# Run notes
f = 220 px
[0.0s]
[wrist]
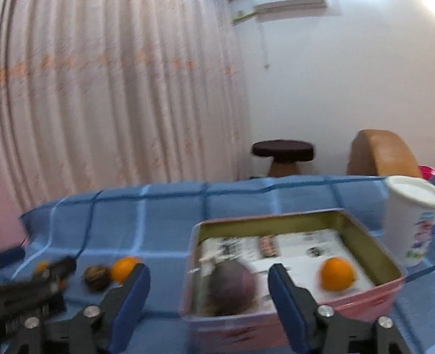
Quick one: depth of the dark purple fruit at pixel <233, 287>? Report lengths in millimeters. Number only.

163

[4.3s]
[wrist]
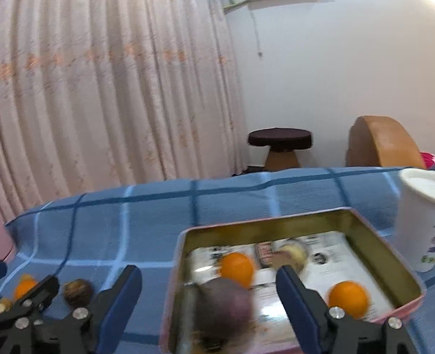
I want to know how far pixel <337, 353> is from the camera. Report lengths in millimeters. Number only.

44

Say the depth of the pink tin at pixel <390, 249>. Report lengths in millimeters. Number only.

146

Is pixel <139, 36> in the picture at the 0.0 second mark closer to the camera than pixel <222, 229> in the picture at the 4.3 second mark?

Nope

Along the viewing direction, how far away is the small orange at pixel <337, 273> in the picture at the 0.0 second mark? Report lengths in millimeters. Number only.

172

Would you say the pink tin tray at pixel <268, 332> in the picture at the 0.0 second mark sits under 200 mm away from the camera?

Yep

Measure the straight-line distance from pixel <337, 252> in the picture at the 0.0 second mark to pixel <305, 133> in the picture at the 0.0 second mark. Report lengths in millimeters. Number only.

2304

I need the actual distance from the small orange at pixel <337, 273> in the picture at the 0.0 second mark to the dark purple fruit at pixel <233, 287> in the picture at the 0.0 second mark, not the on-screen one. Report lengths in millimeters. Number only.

101

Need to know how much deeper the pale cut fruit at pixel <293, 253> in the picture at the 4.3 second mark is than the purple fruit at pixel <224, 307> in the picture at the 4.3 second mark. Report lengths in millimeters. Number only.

61

